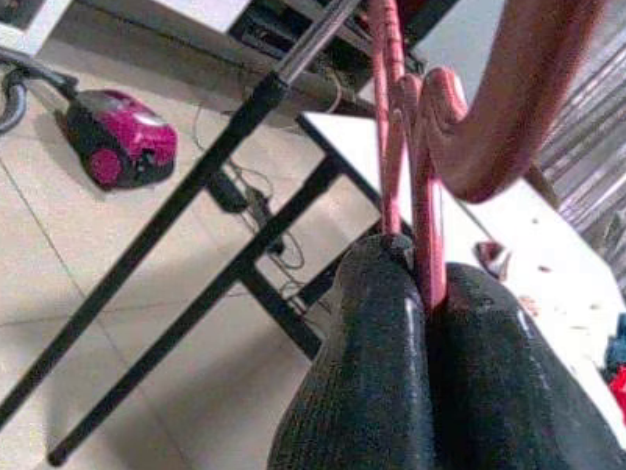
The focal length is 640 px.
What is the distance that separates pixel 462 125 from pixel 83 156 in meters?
1.60

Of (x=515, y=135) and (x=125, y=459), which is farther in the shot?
(x=125, y=459)

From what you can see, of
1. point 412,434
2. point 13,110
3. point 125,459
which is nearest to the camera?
point 412,434

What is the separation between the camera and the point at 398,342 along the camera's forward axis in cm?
6.8

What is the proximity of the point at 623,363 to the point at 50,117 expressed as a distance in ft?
4.55

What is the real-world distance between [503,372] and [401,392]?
0.01 m

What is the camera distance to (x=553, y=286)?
78.0cm

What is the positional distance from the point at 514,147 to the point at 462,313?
0.074ft

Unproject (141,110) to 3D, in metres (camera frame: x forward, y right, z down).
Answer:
(1.563, -0.409, -0.302)

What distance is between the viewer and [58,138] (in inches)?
61.43

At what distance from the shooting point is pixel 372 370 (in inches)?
2.53

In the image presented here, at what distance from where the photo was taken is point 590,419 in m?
0.06

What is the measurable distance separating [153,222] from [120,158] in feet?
2.71

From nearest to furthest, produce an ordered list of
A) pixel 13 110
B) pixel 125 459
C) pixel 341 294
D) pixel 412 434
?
pixel 412 434 → pixel 341 294 → pixel 125 459 → pixel 13 110

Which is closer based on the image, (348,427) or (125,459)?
(348,427)

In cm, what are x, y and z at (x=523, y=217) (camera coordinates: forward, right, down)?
(118.6, 40.5, -3.3)

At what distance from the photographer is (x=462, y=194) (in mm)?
63

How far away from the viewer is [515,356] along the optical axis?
0.216ft

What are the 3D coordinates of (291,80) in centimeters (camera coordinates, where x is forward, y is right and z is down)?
(65.7, -2.2, -16.0)

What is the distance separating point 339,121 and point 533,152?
797 millimetres

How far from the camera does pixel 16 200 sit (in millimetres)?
1320

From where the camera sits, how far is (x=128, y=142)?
1.50 metres
